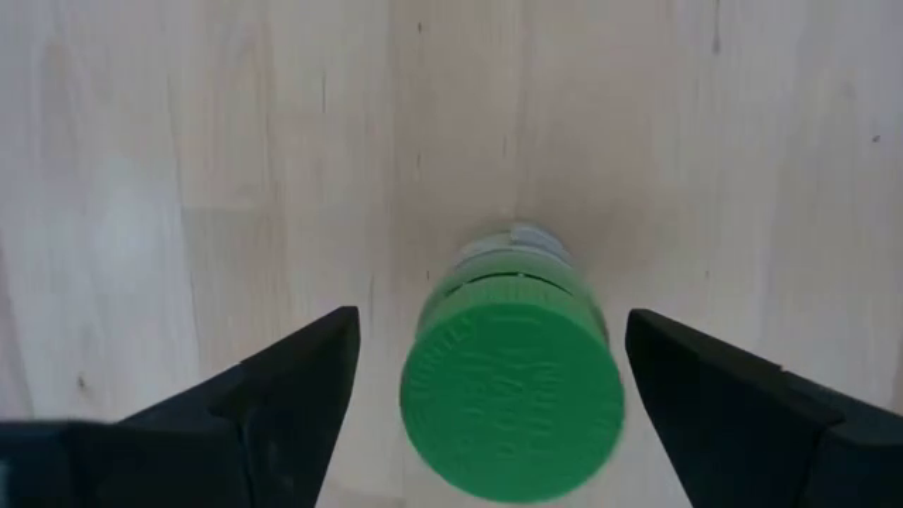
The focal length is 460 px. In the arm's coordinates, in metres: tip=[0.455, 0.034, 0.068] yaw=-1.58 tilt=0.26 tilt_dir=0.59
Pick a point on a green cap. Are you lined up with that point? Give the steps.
Green cap: at (512, 392)
Going straight down, the gripper lands at: (493, 330)
Offset right in the image ≈ 0.005 m
Offset up in the image ≈ -0.004 m
Image right, in the arm's axes = (cos(yaw), sin(yaw)) = (cos(-1.58), sin(-1.58)) = (-0.009, -1.000)
Image up, in the arm's axes = (-sin(yaw), cos(yaw)) = (1.000, -0.009)
Move = offset right × image right + offset up × image up = 0.005 × (-0.009, -1.000) + (-0.004) × (1.000, -0.009) = (-0.004, -0.005) m
New position = tip + move = (0.455, 0.034) + (-0.004, -0.005) = (0.451, 0.029) m
Distance to move = √((-0.004)² + (-0.005)²) = 0.006 m
Lined up (within 0.02 m)? 0.006 < 0.02, so yes
